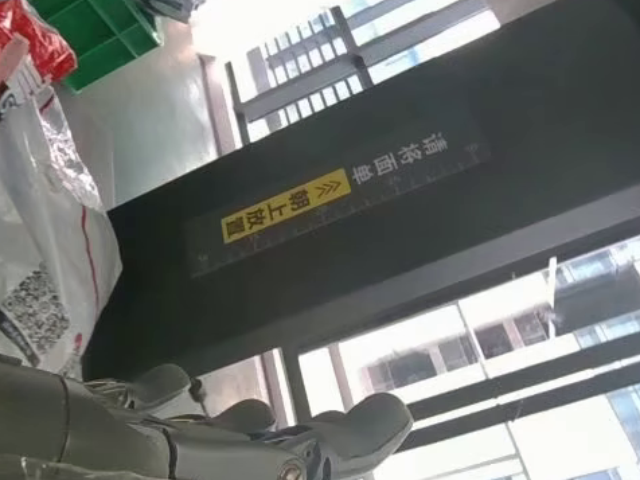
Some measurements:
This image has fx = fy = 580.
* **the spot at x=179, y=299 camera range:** 36.9 cm
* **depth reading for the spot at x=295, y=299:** 34.7 cm
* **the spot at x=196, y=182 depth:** 41.5 cm
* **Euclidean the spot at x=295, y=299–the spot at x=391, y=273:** 5.9 cm
